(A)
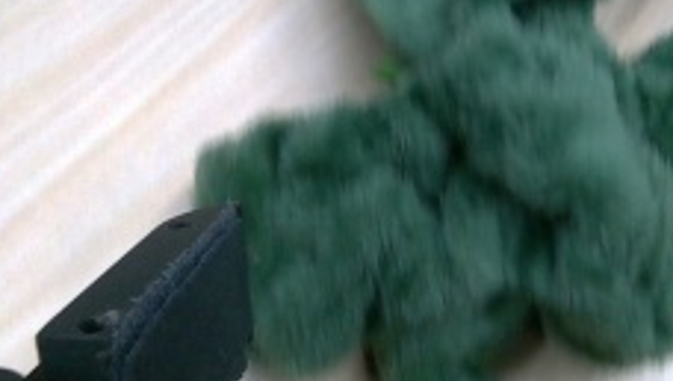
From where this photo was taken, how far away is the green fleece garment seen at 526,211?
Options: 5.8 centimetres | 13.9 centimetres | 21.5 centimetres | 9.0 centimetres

13.9 centimetres

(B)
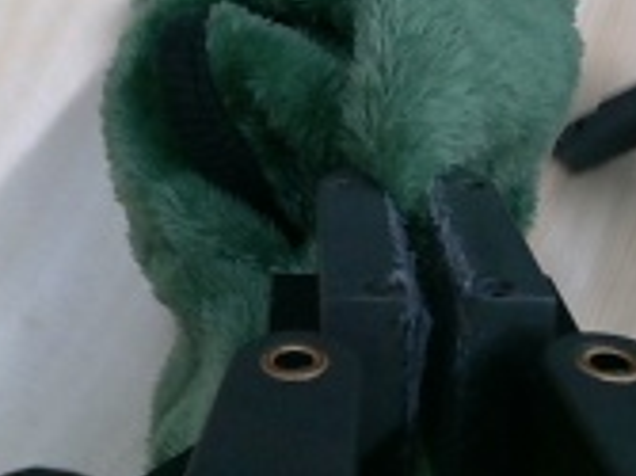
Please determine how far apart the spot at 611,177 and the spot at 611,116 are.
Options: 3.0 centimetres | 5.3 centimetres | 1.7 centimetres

3.0 centimetres

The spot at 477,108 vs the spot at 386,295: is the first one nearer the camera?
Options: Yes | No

No

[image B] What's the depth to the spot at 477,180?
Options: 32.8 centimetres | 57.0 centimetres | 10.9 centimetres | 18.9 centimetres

10.9 centimetres

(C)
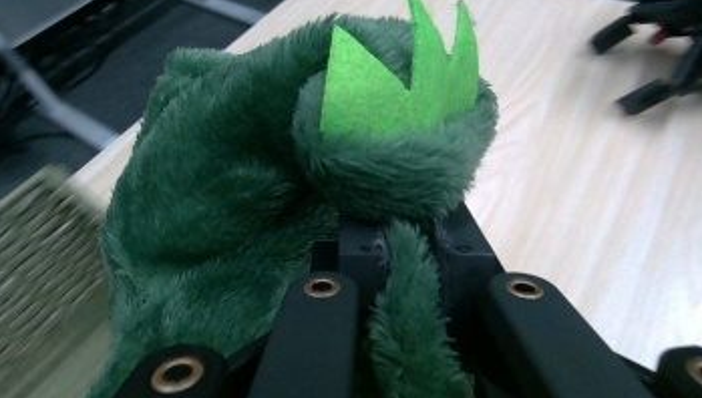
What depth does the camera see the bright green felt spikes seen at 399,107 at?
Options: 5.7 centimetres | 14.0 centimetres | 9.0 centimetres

9.0 centimetres

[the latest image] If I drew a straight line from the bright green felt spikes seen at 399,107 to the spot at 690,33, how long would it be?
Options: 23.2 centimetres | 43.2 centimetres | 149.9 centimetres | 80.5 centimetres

43.2 centimetres

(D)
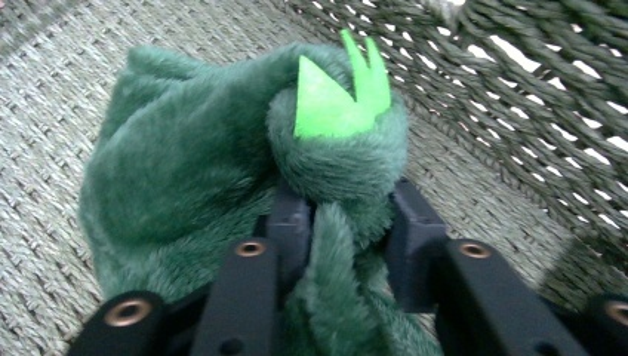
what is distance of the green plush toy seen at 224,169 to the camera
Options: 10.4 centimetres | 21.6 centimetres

10.4 centimetres

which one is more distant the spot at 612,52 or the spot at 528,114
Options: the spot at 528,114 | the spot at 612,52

the spot at 528,114

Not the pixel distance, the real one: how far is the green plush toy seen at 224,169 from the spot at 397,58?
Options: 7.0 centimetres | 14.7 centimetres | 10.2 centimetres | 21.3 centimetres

10.2 centimetres

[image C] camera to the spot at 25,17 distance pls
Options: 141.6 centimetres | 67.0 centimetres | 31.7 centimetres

141.6 centimetres

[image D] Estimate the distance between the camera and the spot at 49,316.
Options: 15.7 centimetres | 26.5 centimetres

15.7 centimetres

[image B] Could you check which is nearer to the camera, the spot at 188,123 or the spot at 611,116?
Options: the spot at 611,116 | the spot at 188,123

the spot at 188,123

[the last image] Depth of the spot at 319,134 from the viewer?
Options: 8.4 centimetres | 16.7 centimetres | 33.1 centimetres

8.4 centimetres

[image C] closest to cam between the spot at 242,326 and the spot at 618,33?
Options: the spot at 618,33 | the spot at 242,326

the spot at 242,326

